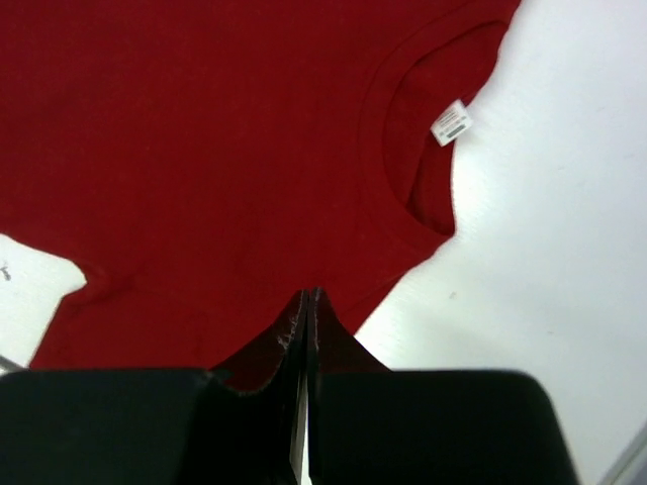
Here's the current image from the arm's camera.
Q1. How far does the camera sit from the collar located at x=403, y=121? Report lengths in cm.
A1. 29.4 centimeters

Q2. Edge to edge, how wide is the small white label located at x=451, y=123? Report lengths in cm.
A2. 1.9 centimeters

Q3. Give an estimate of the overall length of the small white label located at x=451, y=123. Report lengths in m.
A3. 0.027 meters

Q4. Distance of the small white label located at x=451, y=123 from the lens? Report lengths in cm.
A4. 27.9 centimeters

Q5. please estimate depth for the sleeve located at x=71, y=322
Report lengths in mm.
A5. 333 millimeters

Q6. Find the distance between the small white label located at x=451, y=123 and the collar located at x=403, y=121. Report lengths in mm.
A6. 34 millimeters

